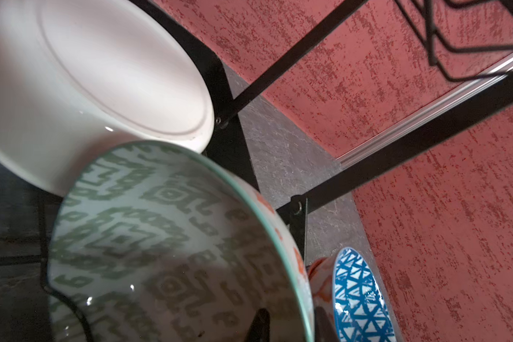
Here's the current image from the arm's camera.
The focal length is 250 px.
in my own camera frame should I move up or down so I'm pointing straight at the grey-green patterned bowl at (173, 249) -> up
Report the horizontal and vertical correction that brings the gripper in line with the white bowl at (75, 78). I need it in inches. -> left: 3.2 and up: 3.1
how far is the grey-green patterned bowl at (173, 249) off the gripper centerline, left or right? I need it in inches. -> left: 2.0
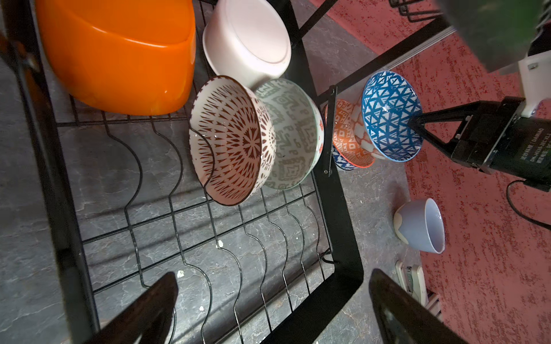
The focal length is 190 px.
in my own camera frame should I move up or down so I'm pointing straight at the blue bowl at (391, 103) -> up
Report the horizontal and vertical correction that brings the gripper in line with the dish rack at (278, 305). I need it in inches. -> right: 0.4 and down: 7.3
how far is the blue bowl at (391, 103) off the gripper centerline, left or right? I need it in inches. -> right: 7.1
